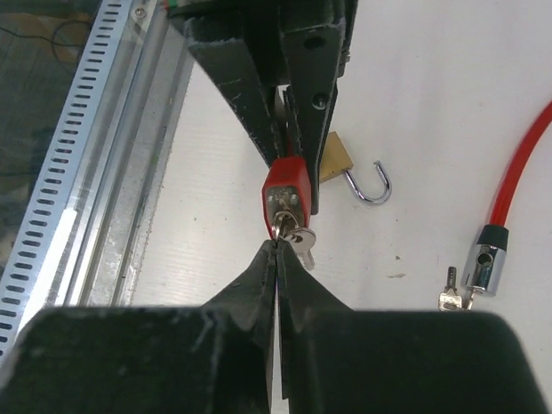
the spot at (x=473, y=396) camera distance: 1.2 inches
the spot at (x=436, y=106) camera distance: 13.8 inches
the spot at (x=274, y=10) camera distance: 4.7 inches
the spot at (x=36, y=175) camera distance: 13.8 inches
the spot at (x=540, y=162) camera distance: 13.0 inches
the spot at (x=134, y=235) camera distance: 13.0 inches
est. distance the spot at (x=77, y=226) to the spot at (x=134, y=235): 2.3 inches
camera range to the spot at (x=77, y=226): 13.2 inches
